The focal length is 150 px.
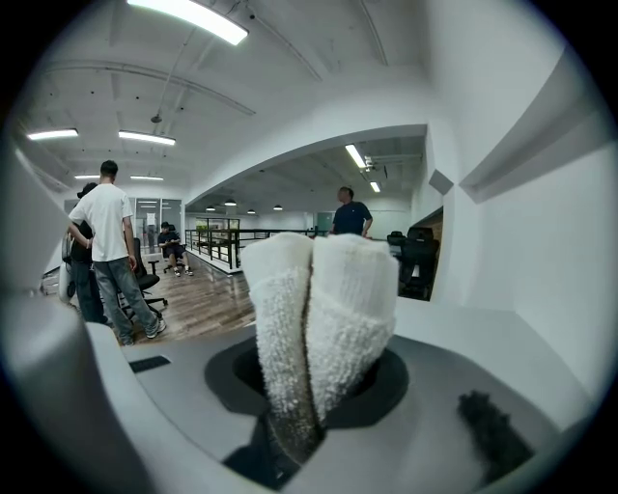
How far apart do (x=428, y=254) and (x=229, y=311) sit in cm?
264.8

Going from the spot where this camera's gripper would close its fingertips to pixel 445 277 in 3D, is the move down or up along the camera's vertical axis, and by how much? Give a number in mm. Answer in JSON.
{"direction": "down", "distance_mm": 196}

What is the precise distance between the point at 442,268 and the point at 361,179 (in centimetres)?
538.0

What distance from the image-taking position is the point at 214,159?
10.400ft

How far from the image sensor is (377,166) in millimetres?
3352

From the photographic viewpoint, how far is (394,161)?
2.844m

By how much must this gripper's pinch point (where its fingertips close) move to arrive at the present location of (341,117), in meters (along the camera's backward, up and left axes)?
(-1.237, 1.585, -0.362)

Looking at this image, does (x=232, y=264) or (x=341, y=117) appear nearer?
(x=341, y=117)

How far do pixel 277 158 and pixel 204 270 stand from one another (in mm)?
3098

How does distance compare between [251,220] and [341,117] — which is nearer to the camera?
[341,117]

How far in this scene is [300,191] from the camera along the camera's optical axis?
536.5cm

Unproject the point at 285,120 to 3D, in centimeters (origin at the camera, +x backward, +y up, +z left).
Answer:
(-179.6, 197.1, 39.6)

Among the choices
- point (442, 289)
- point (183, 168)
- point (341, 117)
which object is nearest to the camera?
point (442, 289)

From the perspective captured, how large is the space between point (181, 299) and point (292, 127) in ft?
9.945

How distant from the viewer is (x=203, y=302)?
5.777ft

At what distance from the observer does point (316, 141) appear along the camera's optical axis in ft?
5.087

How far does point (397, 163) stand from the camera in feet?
9.584

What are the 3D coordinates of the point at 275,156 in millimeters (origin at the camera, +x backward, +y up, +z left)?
(-1937, 1365, 530)

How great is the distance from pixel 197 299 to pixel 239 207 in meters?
4.306

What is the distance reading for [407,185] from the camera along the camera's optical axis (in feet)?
14.719

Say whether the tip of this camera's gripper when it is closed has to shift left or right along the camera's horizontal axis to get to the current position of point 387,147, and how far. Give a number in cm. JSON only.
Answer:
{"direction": "right", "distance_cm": 186.4}

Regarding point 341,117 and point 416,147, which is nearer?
point 341,117

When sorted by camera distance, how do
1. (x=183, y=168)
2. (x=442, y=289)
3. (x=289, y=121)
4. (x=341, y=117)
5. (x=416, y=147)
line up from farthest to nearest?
(x=183, y=168) > (x=416, y=147) > (x=289, y=121) > (x=341, y=117) > (x=442, y=289)

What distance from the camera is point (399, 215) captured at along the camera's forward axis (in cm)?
484.8

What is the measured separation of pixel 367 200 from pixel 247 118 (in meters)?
4.859

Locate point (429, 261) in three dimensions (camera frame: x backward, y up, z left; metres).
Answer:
(-1.569, -0.184, -1.525)

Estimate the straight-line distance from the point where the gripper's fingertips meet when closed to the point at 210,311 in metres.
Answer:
2.123
